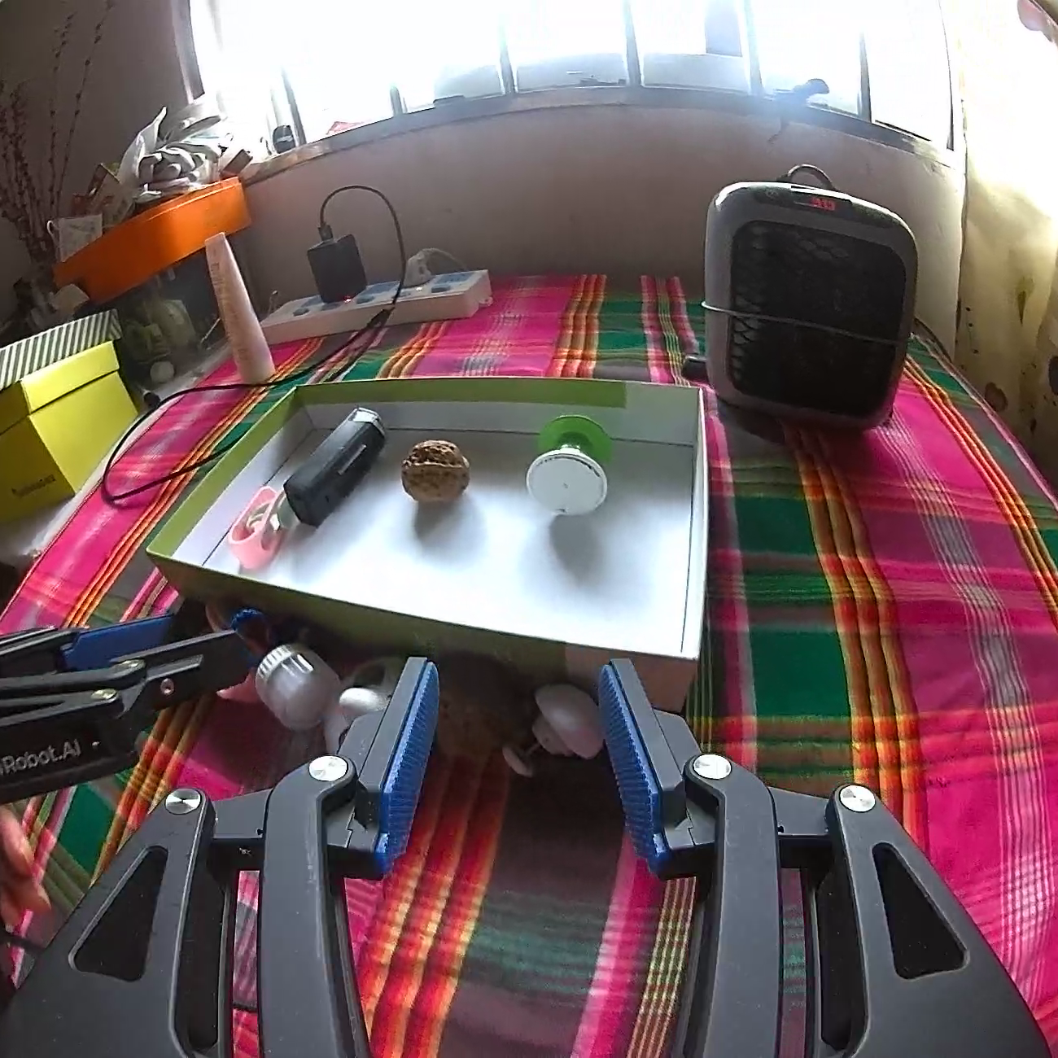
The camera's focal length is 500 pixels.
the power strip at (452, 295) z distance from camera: 40.0 cm.
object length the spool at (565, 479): 4.5 cm.
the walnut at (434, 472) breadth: 3.1 cm.
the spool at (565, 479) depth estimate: 20.4 cm.
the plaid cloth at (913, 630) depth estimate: 15.1 cm.
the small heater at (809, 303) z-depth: 19.3 cm.
